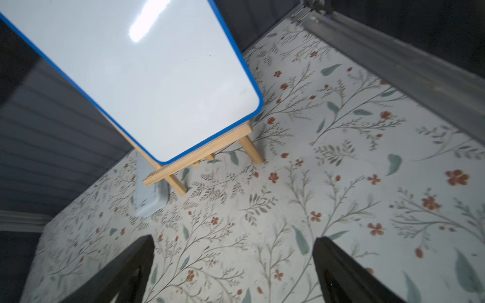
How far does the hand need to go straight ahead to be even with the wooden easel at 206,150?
17.4 cm

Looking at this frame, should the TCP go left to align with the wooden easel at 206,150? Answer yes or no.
Yes

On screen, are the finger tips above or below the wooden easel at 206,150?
Below

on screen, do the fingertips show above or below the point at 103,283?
Above

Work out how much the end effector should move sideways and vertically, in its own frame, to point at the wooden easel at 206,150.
Left: 4.7 cm; down: 3.4 cm

